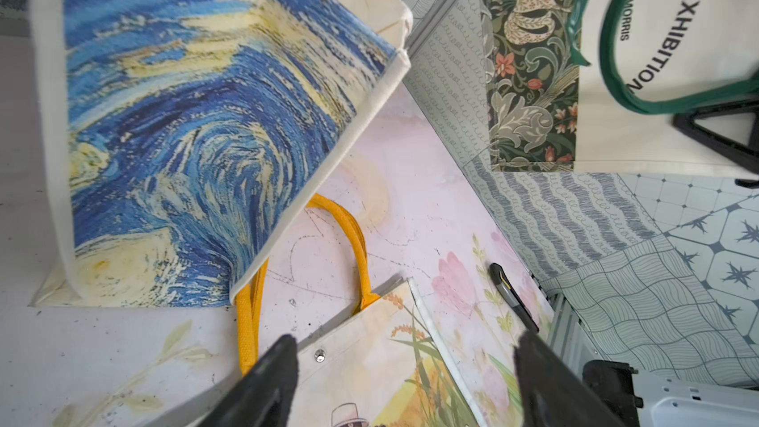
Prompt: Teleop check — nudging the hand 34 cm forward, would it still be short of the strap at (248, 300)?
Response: no

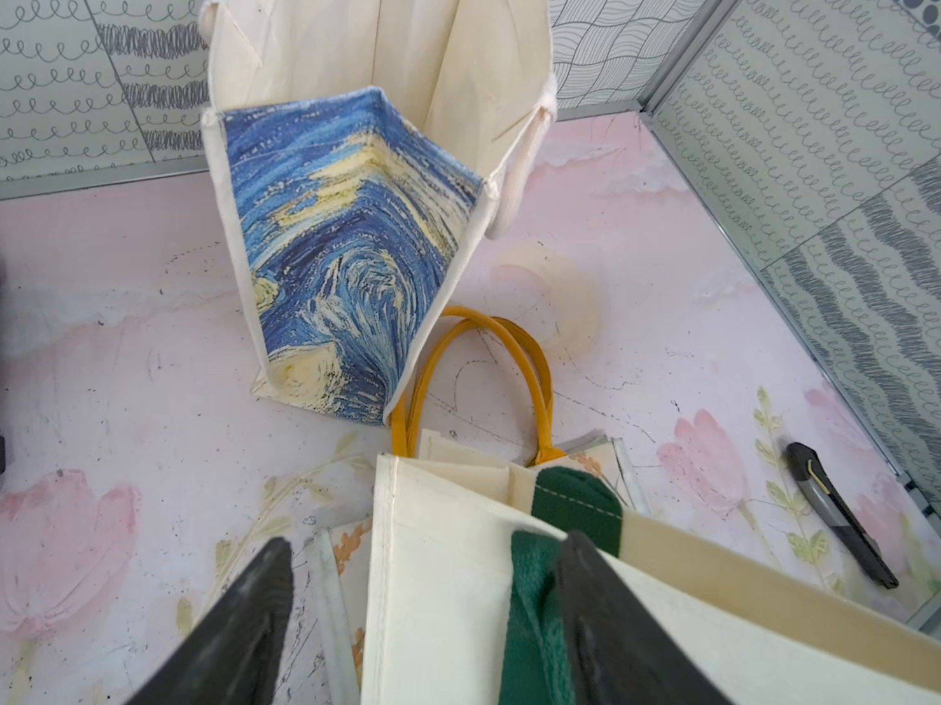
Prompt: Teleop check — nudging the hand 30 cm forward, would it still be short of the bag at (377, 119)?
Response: no

